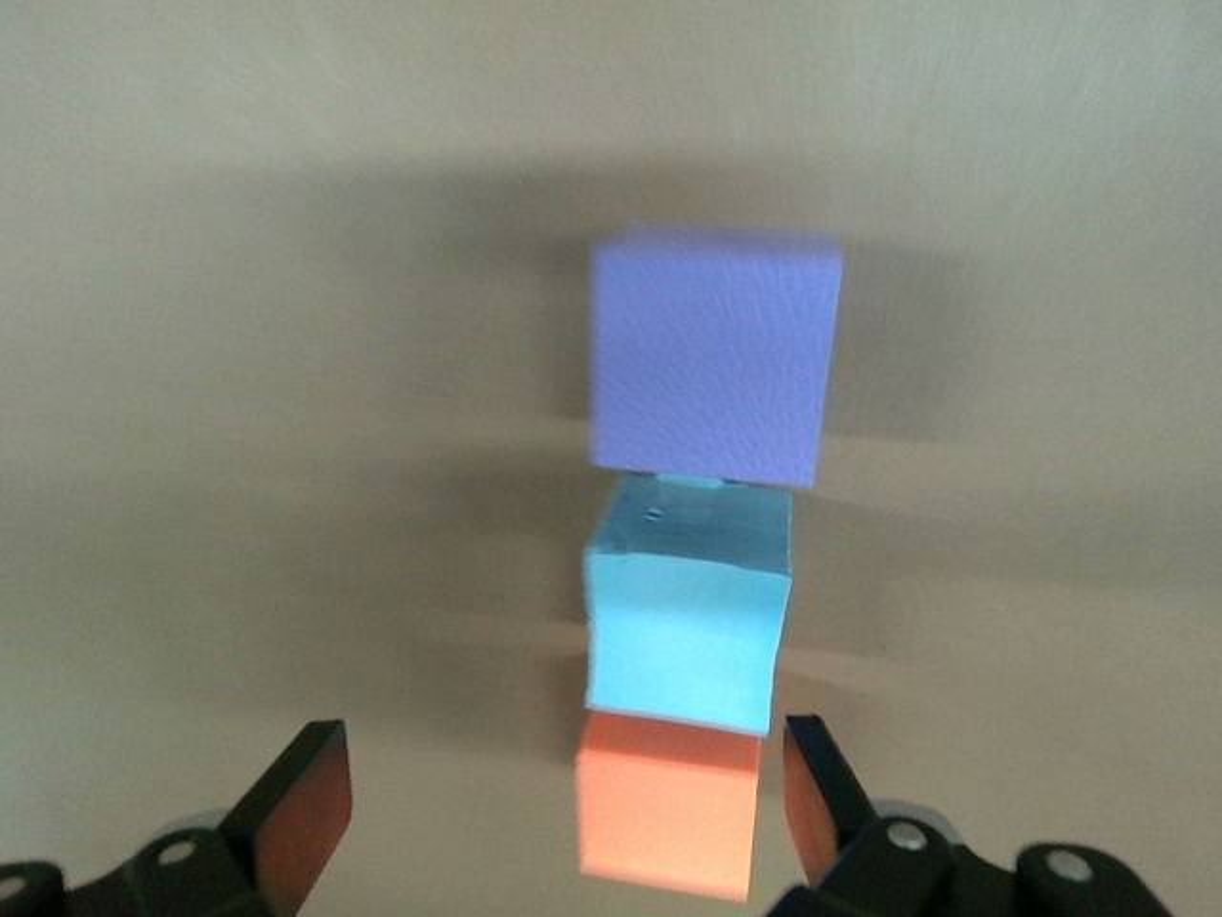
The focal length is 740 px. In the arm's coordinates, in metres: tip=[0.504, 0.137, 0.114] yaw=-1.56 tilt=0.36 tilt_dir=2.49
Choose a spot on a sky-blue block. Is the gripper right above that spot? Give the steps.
Sky-blue block: pixel (690, 553)
Going straight down, the gripper lands at: (619, 594)
Offset right in the image ≈ 0.020 m
Offset up in the image ≈ 0.015 m
Image right, in the arm's axes = (cos(yaw), sin(yaw)) = (cos(-1.56), sin(-1.56)) = (0.011, -1.000)
Image up, in the arm's axes = (-sin(yaw), cos(yaw)) = (1.000, 0.011)
Move = offset right × image right + offset up × image up = 0.020 × (0.011, -1.000) + 0.015 × (1.000, 0.011) = (0.015, -0.020) m
Goal = tip + move = (0.504, 0.137) + (0.015, -0.020) = (0.519, 0.117) m
Length of the move = √(0.015² + (-0.020)²) = 0.025 m
Lined up (within 0.02 m)? 0.025 ≥ 0.02, so no
